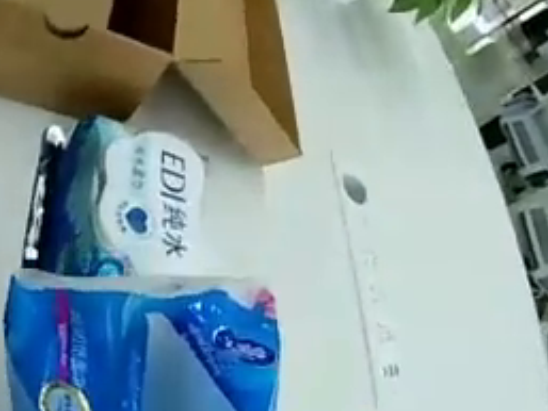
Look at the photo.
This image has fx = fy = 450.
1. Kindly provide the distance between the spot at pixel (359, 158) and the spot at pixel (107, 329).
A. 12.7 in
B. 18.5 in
B
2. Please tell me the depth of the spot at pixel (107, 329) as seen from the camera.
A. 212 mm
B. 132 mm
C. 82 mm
B
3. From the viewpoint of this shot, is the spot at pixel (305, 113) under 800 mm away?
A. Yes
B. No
A
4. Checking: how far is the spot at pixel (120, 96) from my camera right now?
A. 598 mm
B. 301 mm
B
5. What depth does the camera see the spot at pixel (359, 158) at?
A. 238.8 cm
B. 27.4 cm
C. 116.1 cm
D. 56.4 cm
D
